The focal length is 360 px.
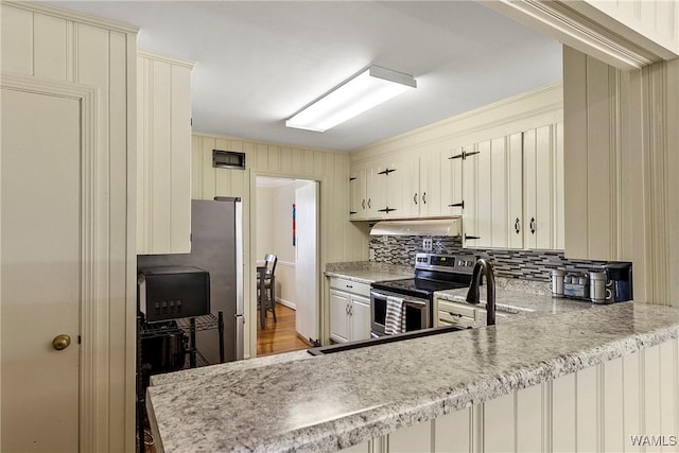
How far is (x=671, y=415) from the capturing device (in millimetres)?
1120

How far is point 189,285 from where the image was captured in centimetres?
207

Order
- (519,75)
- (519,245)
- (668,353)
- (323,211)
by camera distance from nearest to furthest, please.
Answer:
1. (668,353)
2. (519,75)
3. (519,245)
4. (323,211)

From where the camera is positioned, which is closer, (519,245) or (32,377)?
(32,377)

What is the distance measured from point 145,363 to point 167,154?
1372 millimetres

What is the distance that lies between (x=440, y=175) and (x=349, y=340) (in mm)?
2135

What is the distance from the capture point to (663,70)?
118cm

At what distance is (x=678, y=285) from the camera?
1.13 metres

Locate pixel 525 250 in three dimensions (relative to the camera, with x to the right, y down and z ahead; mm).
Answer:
(1488, 195, 2867)

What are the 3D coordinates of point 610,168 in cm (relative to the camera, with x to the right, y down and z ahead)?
(98, -21, 130)

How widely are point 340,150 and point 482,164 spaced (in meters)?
1.99

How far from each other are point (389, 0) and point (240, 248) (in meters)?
2.15

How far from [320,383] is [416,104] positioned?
2661mm

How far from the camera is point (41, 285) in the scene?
1.51 metres

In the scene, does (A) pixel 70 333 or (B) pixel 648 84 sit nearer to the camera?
(B) pixel 648 84

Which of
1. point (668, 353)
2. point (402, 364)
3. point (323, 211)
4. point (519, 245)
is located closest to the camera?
point (402, 364)

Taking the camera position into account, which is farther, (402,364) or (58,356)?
(58,356)

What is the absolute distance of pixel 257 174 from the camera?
410 centimetres

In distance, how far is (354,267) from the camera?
470 cm

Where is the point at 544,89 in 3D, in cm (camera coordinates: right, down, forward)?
(144, -96, 252)

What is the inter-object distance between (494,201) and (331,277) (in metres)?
2.20

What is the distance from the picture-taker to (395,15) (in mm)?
1658

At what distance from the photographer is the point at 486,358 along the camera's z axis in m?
0.70
